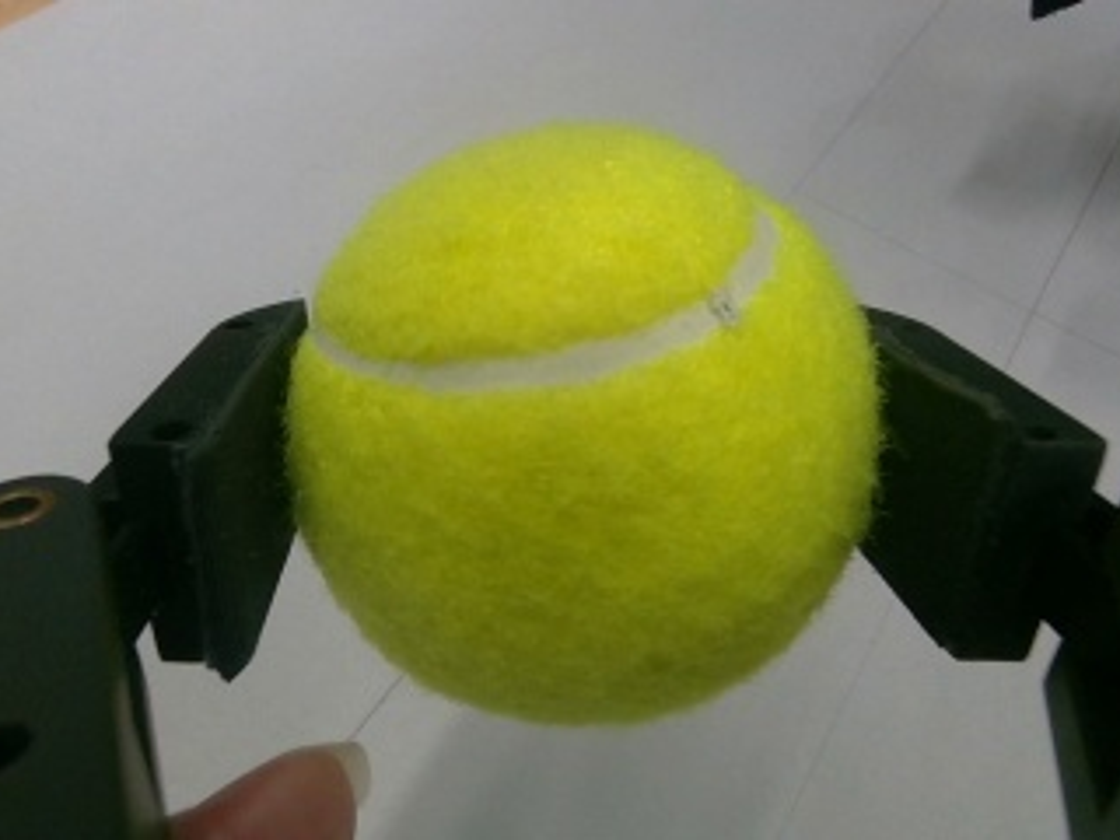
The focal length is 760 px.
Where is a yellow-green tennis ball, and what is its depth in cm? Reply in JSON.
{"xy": [582, 428], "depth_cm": 7.0}
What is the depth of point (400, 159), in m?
0.282
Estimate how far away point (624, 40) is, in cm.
33.2
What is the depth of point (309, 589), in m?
0.197
